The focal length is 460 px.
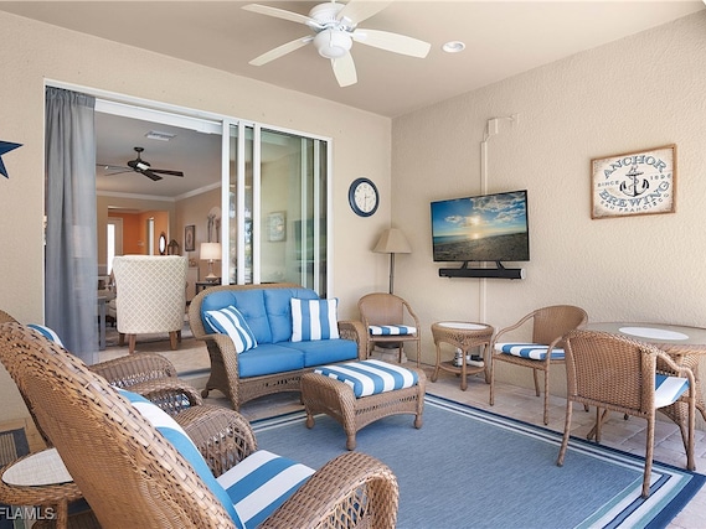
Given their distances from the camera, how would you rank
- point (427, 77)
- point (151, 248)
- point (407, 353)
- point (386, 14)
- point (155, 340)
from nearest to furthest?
point (386, 14)
point (427, 77)
point (407, 353)
point (155, 340)
point (151, 248)

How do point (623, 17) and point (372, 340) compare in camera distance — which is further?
point (372, 340)

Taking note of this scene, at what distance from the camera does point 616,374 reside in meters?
2.36

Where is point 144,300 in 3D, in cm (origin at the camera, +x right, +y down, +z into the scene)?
(-248, 43, 550)

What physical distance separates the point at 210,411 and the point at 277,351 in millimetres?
1905

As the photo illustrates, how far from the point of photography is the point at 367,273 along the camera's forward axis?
216 inches

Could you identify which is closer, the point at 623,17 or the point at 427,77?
the point at 623,17

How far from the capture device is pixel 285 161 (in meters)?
4.91

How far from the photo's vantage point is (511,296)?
441 cm

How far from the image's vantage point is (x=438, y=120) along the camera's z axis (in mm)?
5087

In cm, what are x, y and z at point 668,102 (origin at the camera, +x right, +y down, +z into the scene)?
(235, -121, 333)

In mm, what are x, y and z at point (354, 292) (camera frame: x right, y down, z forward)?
(18, 337, 5373)

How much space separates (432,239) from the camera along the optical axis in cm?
514

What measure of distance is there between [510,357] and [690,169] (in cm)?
189

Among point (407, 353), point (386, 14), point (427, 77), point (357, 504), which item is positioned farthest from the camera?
point (407, 353)

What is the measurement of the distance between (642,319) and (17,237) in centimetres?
473

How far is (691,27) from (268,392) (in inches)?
160

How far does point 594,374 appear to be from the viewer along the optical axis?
8.04 feet

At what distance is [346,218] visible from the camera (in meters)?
5.29

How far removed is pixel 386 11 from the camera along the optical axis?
10.4ft

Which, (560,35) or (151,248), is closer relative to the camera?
(560,35)

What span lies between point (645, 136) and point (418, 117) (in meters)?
2.52

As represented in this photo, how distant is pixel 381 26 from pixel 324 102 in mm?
1764
